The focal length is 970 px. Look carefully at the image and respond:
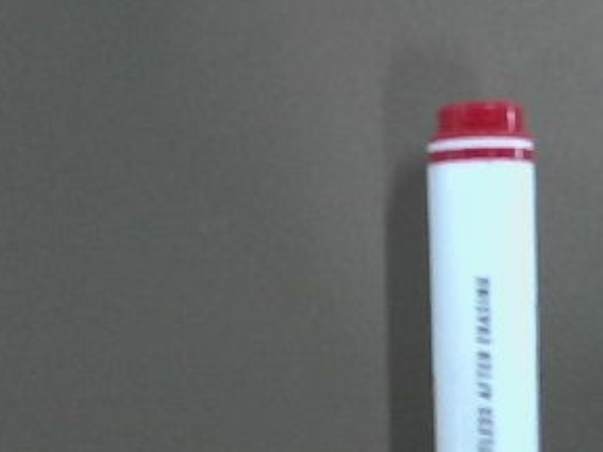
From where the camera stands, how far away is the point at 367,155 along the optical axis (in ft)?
0.519

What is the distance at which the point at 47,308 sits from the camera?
0.531ft

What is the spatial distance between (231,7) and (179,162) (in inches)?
1.05

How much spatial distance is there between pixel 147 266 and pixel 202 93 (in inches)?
1.16

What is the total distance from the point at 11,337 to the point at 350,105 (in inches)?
2.60

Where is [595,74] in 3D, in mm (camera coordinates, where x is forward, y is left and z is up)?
(155, -48, 25)

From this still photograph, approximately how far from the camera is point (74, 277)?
162 mm

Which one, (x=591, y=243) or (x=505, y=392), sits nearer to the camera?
(x=505, y=392)

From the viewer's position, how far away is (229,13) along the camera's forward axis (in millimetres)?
161

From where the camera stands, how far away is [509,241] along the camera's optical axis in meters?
0.132

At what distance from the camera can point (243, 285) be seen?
0.160 m

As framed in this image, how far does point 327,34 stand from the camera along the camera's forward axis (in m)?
0.159

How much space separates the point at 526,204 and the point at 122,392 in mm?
72

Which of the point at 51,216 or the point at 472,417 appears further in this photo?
the point at 51,216

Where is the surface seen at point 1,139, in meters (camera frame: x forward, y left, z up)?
(0.164, 0.048, 0.014)

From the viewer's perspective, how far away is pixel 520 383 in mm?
133

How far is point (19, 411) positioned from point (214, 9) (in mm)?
72

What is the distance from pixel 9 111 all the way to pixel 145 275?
3.4 cm

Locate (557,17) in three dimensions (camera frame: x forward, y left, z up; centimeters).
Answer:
(15.6, -4.2, 3.4)

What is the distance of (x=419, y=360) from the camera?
0.511 feet

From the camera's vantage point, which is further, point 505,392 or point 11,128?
point 11,128
